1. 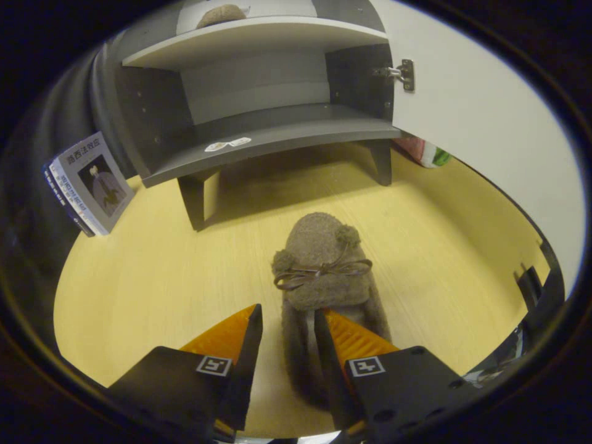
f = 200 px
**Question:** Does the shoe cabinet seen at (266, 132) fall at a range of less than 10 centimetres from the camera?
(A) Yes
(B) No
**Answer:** (B) No

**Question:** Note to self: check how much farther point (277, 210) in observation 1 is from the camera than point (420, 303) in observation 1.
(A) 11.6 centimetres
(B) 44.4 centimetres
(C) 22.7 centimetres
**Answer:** (A) 11.6 centimetres

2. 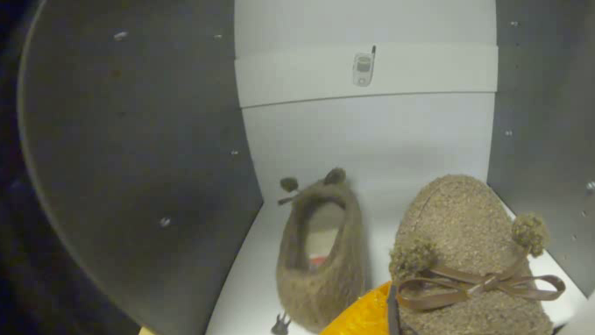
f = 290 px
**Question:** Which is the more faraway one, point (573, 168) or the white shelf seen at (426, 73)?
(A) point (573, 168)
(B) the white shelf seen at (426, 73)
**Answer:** (B) the white shelf seen at (426, 73)

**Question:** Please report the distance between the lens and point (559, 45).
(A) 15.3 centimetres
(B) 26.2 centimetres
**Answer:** (A) 15.3 centimetres

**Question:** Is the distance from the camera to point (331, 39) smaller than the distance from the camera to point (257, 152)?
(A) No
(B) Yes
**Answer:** (B) Yes

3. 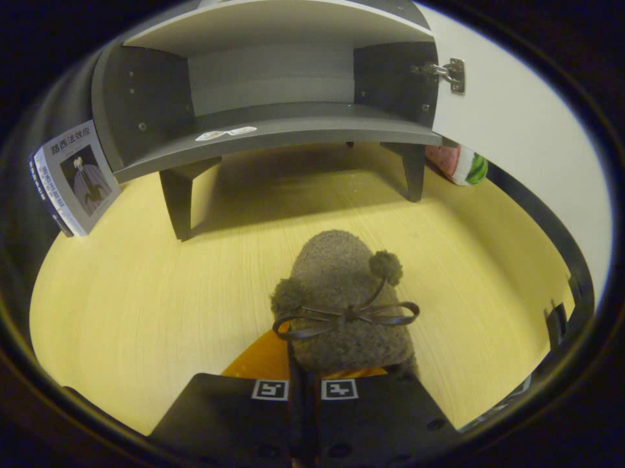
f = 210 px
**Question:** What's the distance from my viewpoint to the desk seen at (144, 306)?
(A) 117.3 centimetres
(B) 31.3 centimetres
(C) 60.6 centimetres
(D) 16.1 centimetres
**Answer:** (D) 16.1 centimetres

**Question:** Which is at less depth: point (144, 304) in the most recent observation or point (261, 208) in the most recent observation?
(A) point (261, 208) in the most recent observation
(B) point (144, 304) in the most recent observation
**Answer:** (B) point (144, 304) in the most recent observation

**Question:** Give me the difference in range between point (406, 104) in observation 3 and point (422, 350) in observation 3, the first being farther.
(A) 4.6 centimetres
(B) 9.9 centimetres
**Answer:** (B) 9.9 centimetres

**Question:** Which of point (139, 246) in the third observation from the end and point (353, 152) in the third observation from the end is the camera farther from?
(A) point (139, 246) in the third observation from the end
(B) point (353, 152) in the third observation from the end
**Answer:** (B) point (353, 152) in the third observation from the end

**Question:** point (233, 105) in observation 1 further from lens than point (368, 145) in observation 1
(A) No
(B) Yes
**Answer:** (B) Yes

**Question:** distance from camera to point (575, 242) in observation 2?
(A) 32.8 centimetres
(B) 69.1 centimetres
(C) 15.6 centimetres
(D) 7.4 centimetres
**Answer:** (C) 15.6 centimetres

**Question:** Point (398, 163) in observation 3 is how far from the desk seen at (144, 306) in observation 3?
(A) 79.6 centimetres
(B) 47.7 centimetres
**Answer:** (B) 47.7 centimetres

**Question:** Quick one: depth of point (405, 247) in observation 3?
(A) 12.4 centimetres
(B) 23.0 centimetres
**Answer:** (B) 23.0 centimetres

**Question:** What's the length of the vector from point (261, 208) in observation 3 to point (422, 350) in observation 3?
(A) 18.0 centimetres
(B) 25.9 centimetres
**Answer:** (B) 25.9 centimetres

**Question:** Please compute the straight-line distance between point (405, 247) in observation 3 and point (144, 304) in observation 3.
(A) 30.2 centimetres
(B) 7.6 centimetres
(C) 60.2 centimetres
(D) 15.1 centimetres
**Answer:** (A) 30.2 centimetres

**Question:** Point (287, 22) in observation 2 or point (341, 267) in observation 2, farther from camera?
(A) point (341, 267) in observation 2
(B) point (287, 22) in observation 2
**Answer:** (B) point (287, 22) in observation 2

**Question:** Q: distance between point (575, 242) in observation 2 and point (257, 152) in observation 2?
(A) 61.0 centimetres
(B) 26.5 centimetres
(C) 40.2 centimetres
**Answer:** (C) 40.2 centimetres

